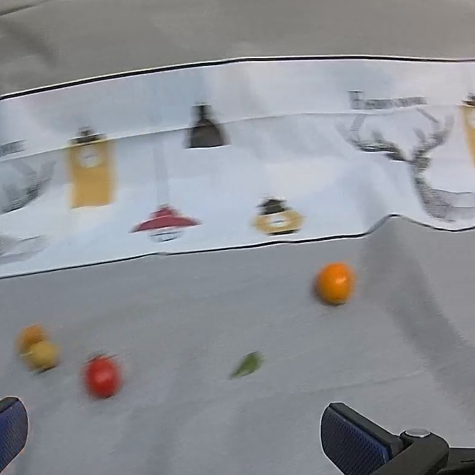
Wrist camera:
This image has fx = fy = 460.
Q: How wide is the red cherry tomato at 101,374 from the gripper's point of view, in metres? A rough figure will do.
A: 0.03
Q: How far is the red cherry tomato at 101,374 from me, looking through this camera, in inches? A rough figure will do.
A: 14
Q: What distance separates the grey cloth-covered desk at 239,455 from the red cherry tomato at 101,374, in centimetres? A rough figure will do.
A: 13
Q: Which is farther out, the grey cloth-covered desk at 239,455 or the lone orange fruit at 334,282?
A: lone orange fruit
